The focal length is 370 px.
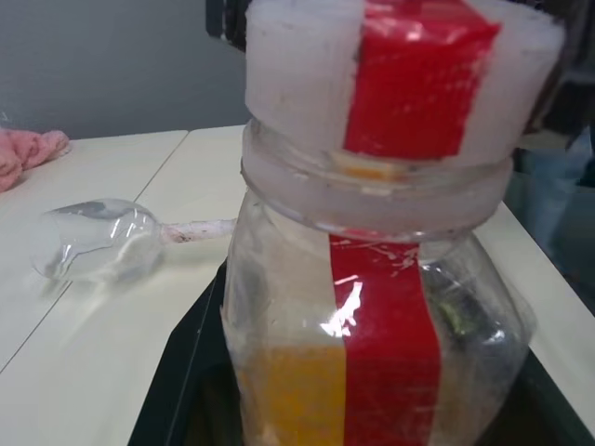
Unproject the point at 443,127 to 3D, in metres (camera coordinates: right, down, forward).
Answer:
(0.028, -0.019, 0.071)

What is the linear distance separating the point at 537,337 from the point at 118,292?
0.30 meters

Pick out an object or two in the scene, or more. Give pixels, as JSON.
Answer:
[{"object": "wine glass", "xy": [94, 242]}]

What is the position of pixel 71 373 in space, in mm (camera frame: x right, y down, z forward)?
(-150, 97, 237)

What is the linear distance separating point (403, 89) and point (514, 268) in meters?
0.26

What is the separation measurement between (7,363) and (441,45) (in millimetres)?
319

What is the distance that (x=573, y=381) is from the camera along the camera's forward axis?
0.20 metres

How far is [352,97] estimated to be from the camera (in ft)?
0.23

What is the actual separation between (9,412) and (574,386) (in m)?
0.33

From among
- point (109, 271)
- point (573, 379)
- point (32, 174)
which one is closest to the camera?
point (573, 379)

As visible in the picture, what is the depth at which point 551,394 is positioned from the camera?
60mm

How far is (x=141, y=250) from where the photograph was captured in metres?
0.29

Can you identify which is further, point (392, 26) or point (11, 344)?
point (11, 344)

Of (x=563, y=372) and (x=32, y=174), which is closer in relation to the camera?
(x=563, y=372)

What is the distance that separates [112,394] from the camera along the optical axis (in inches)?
8.72

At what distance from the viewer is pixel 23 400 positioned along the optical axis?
0.23 m

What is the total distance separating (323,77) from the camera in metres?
0.07

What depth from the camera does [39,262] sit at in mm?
285
